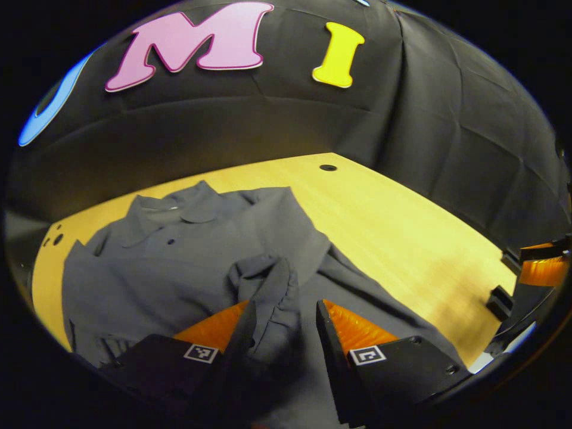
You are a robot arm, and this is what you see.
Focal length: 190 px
**In this picture, how far from the camera is the wooden table at 414,238? [centimetres] Roughly is fine. Leave out the unit.**
28

**In this picture, how far from the camera is the spot at 135,143? [centimetres] Roughly is fine. Leave out the unit.**
32

**In this picture, how far from the camera is the spot at 395,318? [centimetres] Roughly is fine. Leave out the unit.**
16

**In this picture, how far from the camera is the spot at 238,212? [centimetres] Roughly is fine. Leave out the unit.**
32

**In this picture, how far from the camera is the spot at 277,108? [centimetres] Roughly is fine. Leave out the unit.**
43

**In this picture, how far from the camera is the grey collared garment at 176,263? [centimetres] Roughly is fine. Leave out the unit.**
22

**How far into the scene is the spot at 214,220, counting from the camera? [centimetres] Roughly is fine. Leave out the unit.**
31

